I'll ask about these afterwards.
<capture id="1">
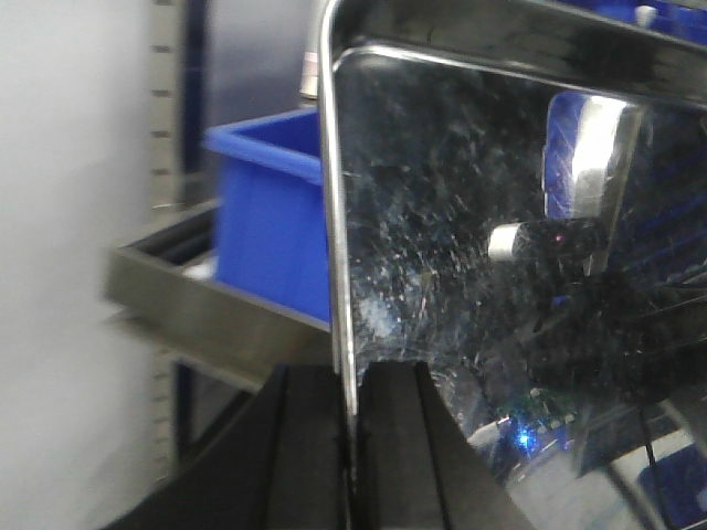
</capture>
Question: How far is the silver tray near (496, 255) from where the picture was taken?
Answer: The depth is 18.1cm.

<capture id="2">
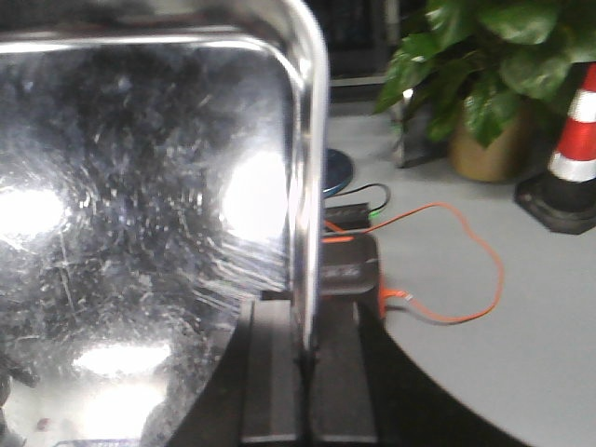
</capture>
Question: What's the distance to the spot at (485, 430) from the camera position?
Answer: 6.9cm.

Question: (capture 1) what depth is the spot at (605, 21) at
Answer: Its depth is about 20.5cm.

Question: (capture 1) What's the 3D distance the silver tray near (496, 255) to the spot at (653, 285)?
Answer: ~7.9cm

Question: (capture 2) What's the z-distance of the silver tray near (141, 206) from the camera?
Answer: Maybe 18.6cm.

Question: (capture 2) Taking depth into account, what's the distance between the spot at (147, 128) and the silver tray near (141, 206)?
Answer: About 3.2cm apart.

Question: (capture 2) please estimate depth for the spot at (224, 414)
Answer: That's 7.8cm.

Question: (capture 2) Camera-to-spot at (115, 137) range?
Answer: Roughly 19.1cm from the viewpoint.

